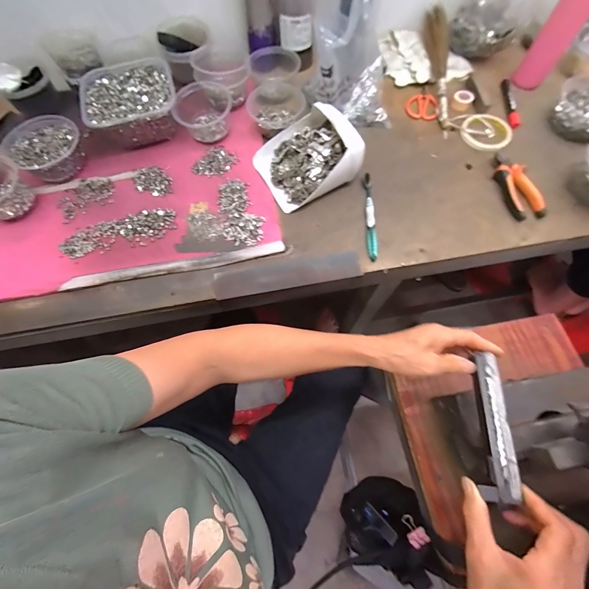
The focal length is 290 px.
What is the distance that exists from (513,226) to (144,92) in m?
0.742

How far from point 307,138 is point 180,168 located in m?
0.256

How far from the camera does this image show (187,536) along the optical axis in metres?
0.263

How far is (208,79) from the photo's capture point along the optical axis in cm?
56.0

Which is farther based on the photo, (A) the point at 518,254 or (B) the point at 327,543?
(B) the point at 327,543

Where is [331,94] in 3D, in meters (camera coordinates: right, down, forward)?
(0.073, -0.393, 0.564)

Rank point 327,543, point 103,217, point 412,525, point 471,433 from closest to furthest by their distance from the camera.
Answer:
point 471,433 → point 412,525 → point 103,217 → point 327,543

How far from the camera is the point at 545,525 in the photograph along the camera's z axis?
24.7 centimetres

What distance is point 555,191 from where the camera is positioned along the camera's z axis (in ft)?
1.759

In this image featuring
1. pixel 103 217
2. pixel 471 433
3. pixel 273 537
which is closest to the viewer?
pixel 471 433

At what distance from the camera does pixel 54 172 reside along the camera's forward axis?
53.5 centimetres

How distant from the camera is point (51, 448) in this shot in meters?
0.200

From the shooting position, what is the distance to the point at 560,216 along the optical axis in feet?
1.690

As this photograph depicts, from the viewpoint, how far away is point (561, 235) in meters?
0.502

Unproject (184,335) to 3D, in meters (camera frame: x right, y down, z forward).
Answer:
(-0.135, 0.051, 0.353)

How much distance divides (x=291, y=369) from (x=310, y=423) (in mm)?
239

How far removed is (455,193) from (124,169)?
65.4 cm

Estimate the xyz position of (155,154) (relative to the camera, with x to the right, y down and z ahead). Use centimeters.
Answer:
(-28.1, -28.4, 58.1)

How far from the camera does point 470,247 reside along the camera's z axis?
1.647 ft

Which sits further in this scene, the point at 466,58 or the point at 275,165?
the point at 466,58

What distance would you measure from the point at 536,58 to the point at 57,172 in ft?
3.233

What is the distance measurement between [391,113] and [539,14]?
1.313 feet

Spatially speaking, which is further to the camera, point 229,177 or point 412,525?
point 229,177
